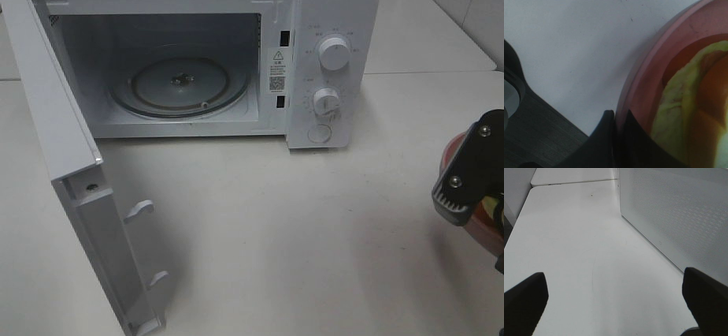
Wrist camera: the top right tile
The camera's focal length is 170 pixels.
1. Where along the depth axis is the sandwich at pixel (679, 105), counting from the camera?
Approximately 12.9 centimeters.
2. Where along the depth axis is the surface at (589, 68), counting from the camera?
Approximately 24.9 centimeters.
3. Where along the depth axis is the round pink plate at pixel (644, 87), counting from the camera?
Approximately 12.5 centimeters.
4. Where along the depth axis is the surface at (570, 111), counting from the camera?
Approximately 25.1 centimeters.
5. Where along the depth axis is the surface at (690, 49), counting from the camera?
Approximately 12.9 centimeters.
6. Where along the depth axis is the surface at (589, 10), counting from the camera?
Approximately 23.5 centimeters.
